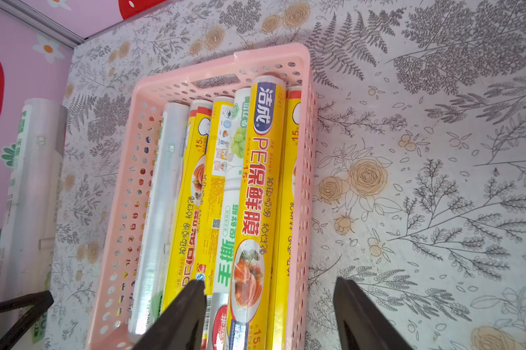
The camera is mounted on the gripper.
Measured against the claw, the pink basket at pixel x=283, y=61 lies right.
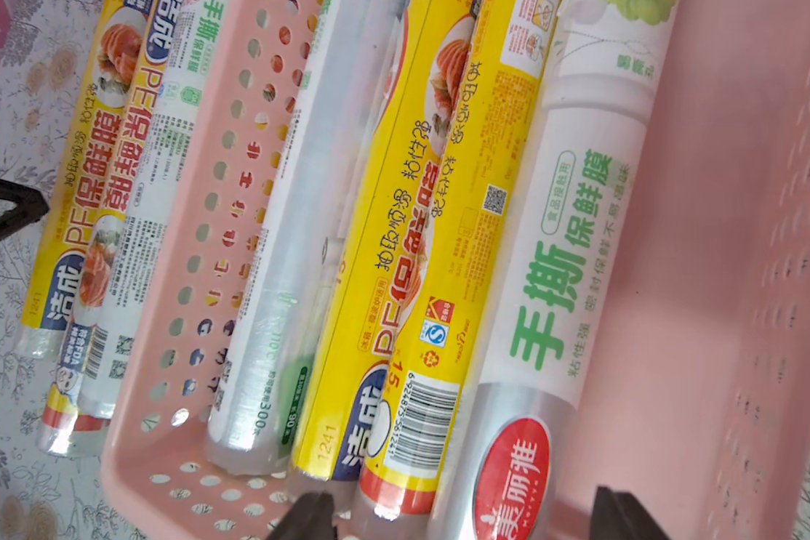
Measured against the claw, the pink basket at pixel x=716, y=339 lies right.
